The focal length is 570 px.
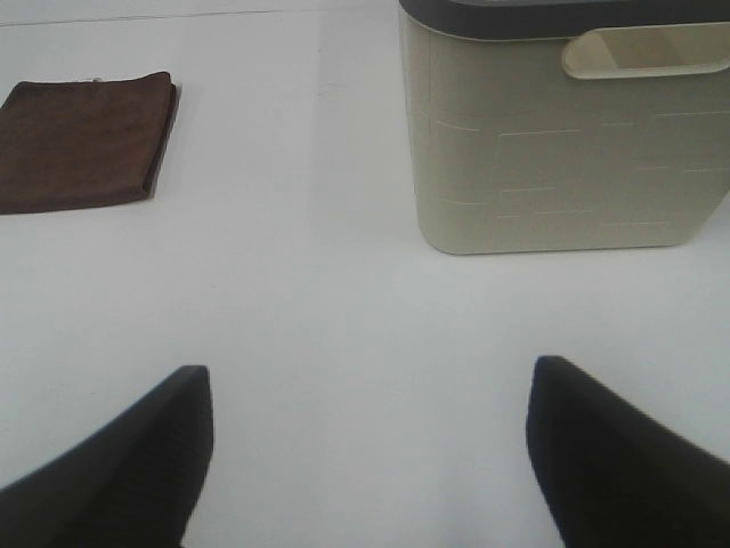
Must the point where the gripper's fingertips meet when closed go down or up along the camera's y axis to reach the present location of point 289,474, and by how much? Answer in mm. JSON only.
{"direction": "down", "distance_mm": 98}

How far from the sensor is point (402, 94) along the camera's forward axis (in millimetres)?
567

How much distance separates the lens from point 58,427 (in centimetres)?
36.2

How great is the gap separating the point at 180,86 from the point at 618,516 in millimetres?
593

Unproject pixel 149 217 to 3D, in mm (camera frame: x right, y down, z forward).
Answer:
(-178, -31, 475)

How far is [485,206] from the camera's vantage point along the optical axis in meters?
0.383

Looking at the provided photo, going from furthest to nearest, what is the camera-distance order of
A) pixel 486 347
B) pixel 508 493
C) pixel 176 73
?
pixel 176 73 > pixel 486 347 > pixel 508 493

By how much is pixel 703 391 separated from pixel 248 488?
284mm

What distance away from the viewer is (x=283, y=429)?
13.97 inches

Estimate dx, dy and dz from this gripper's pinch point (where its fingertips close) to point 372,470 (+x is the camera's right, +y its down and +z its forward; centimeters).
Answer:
(0.4, 9.6, 21.6)

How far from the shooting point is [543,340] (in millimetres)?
386

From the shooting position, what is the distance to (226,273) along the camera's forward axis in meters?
0.435

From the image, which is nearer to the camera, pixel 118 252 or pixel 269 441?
pixel 269 441

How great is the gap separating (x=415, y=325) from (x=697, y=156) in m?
0.204

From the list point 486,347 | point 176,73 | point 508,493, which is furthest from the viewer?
point 176,73

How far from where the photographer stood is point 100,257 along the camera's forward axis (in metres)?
0.450

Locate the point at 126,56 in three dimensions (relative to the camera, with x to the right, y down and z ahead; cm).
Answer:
(-26.2, -21.6, 63.0)

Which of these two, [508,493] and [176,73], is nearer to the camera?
[508,493]

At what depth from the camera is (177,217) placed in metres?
0.474

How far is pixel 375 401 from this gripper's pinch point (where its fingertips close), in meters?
0.251

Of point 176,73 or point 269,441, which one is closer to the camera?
point 269,441

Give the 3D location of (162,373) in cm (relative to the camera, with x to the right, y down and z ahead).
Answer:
(-13.5, 8.0, 38.3)

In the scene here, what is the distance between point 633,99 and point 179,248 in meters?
0.333

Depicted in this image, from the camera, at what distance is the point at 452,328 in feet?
1.296

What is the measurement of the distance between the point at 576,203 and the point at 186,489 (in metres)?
0.336

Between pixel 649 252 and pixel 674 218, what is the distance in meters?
0.039

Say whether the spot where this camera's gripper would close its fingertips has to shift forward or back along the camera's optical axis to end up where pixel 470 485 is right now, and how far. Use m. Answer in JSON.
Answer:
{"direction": "forward", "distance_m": 0.208}
